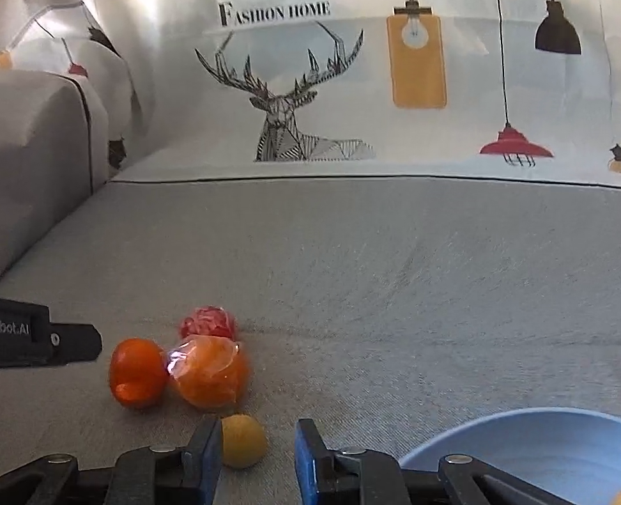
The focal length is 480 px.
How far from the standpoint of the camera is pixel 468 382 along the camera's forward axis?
0.797 feet

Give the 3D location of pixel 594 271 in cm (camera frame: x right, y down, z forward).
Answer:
(20.7, 0.7, 30.4)

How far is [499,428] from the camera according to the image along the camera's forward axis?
0.188 meters

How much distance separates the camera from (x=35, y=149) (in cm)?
34.9

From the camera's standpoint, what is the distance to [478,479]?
82 mm

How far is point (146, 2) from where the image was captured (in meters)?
0.495

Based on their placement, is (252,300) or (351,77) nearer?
(252,300)

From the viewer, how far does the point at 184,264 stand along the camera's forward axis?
0.355 m

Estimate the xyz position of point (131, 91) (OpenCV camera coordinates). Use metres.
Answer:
(-0.209, -0.201, 0.529)

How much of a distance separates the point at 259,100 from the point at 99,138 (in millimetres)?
187

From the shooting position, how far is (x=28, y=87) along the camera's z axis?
36.7cm

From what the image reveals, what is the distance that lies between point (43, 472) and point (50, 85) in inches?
15.91

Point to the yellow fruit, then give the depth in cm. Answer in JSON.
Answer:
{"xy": [245, 440], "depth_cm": 20.4}

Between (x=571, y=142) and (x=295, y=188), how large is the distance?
1.021ft

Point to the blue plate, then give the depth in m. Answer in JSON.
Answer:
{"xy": [583, 430], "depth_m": 0.182}

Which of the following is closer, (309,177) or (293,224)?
(293,224)

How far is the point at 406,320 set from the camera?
11.30 inches

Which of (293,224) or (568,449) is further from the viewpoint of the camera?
(293,224)

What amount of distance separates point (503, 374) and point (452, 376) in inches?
1.17
